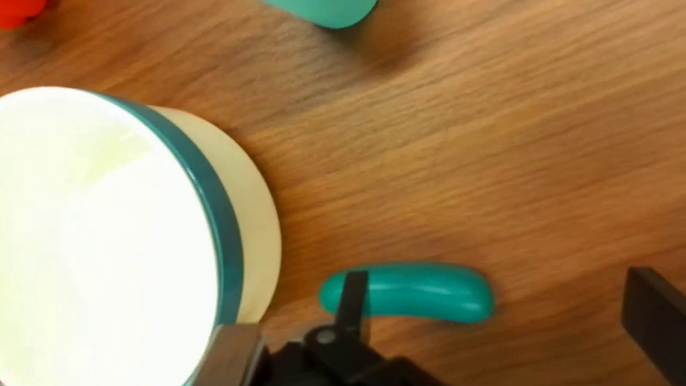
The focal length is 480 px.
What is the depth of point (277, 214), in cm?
22.5
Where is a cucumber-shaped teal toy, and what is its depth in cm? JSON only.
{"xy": [420, 291], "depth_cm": 19.5}
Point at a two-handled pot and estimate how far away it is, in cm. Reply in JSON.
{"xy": [261, 223], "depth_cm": 20.1}
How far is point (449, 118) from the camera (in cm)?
19.9
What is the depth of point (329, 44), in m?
0.204
